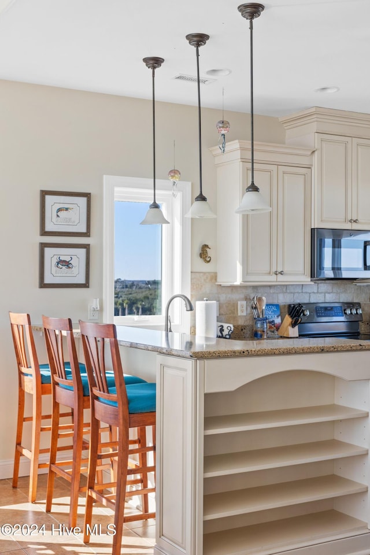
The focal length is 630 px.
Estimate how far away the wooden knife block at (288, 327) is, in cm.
494.5
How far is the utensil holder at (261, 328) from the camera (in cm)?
491.4
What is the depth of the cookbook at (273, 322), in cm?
502.7
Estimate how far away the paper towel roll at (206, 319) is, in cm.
436.3
